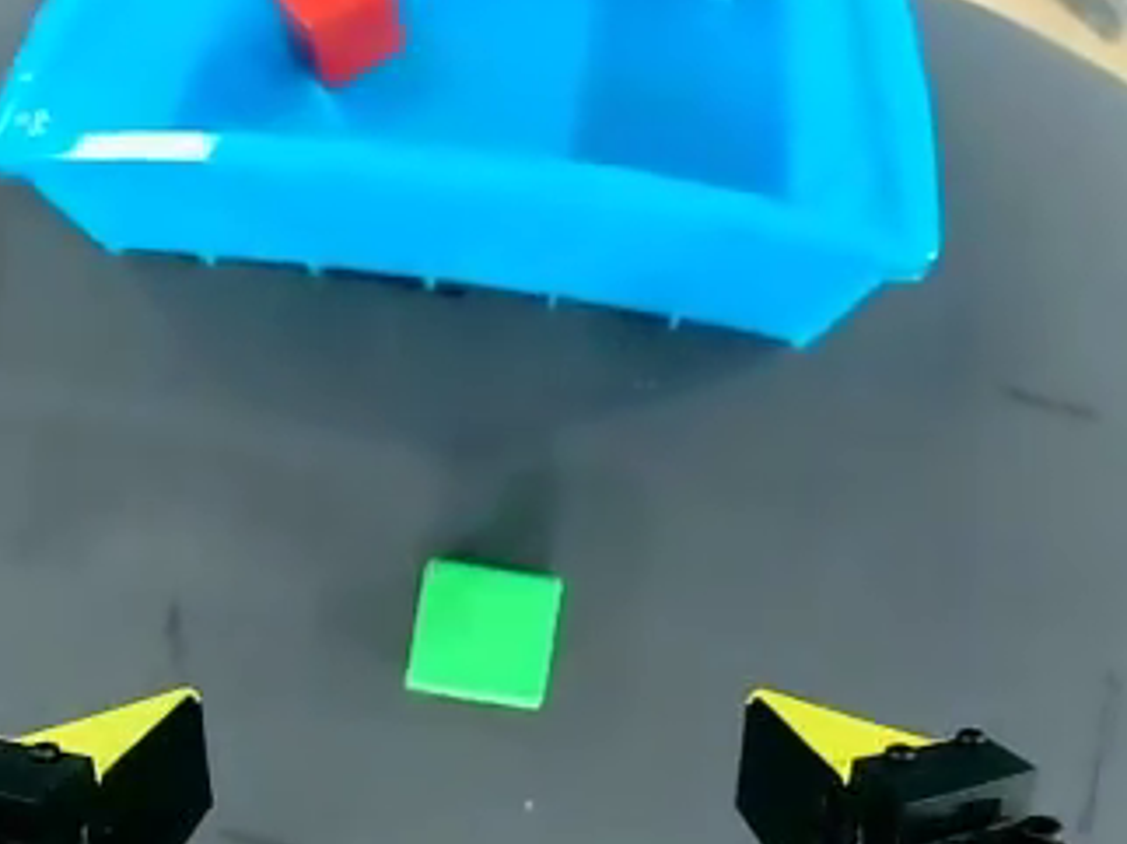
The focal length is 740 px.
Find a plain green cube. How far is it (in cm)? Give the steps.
Location: (481, 646)
Opposite edges: (414, 623), (552, 645)
Apparent size = √((552 − 414)² + (645 − 623)²) = 140 px
Real size ≈ 3.1 cm
Depth = focal length × real size ÷ apparent size = 740 × 3.1 ÷ 140 = 16.4 cm
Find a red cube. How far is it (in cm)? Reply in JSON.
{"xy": [341, 8], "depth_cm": 18.9}
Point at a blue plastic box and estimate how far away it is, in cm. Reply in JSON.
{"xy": [652, 103], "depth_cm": 21.4}
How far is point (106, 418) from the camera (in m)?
0.20
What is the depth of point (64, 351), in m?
0.20
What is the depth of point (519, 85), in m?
0.22
